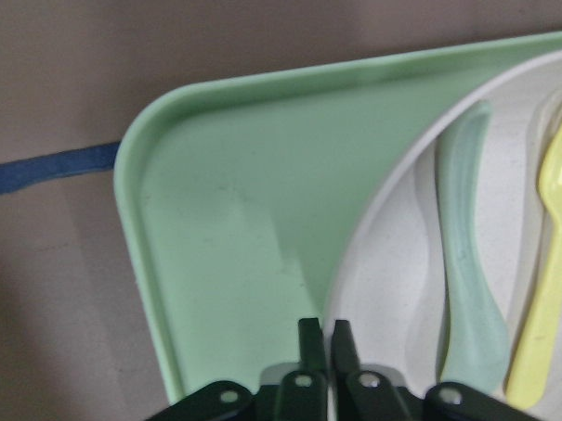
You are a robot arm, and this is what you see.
1. Is pixel (151, 82) in front of pixel (300, 228), as seen from the camera? True or false?
True
2. Looking at this photo, would you say pixel (224, 335) is nearer to the camera than pixel (124, 22)? True or false?
False
3. Is pixel (428, 130) farther from the camera than pixel (402, 370)? True or false?
False
4. How far from the camera would you say pixel (81, 248) is? Use cm.
Approximately 16.5 cm
